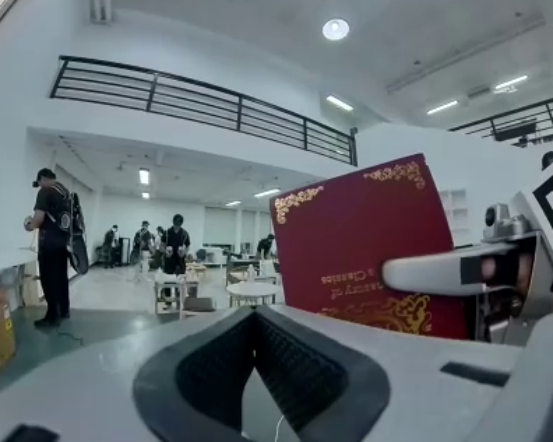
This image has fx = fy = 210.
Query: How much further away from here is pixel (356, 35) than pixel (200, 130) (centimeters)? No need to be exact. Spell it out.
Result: One hundred seventeen centimetres.
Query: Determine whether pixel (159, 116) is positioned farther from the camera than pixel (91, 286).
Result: Nope.
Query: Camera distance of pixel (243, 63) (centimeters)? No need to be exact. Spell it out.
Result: Three hundred sixty-seven centimetres.
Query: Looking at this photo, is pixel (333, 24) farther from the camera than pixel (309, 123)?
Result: Nope.
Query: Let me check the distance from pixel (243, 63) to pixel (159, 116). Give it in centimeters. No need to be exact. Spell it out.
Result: Two hundred thirty-one centimetres.
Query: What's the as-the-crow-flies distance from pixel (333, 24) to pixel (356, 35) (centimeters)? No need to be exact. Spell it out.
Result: One hundred fifty-nine centimetres.
